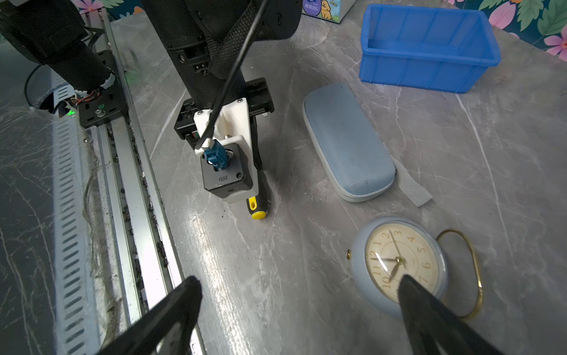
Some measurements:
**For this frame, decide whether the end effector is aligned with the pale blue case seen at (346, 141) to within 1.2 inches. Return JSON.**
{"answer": false}

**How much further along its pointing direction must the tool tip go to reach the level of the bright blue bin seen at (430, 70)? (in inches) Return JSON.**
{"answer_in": 11}

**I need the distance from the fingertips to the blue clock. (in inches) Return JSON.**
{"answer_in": 5}

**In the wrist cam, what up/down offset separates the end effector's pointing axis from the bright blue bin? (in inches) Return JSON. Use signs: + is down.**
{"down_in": -3}

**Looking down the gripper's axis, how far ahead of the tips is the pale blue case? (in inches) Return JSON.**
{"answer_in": 7}

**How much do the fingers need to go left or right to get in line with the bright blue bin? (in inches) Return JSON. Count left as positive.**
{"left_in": -9}

